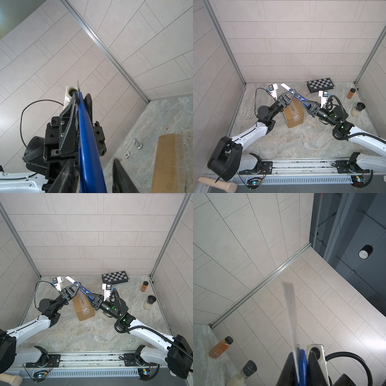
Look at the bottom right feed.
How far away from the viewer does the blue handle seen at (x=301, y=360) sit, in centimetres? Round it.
about 7 cm
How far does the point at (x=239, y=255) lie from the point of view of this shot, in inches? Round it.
about 23 in
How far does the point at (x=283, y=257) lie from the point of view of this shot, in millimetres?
about 831 mm
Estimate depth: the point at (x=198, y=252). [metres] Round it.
about 0.46 m
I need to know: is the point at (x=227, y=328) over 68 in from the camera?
no
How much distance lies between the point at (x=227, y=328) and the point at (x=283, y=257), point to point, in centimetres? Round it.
about 63 cm
